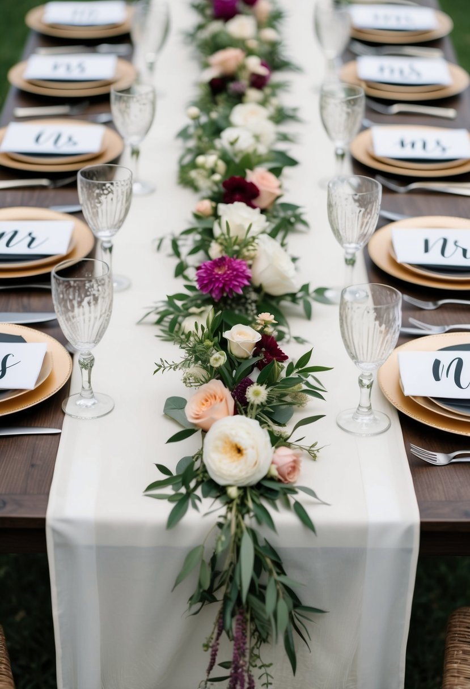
Q: The white ranunculus at pixel (237, 451) less wide than 0.4 ft?
A: yep
Q: Tell which of the clear glass stemware at pixel (84, 326) and the gold charger plate at pixel (58, 92) is physically bigger.
A: the gold charger plate
Q: How long would the glass base at pixel (363, 422) be if I held it up to a ruler?
A: 0.2 ft
Q: Along its longest axis, how long is the white card with black lettering at pixel (403, 70)?
A: 0.6 ft
Q: For this image, determine the depth of the magenta dahlia at pixel (223, 277).
A: 6.2 ft
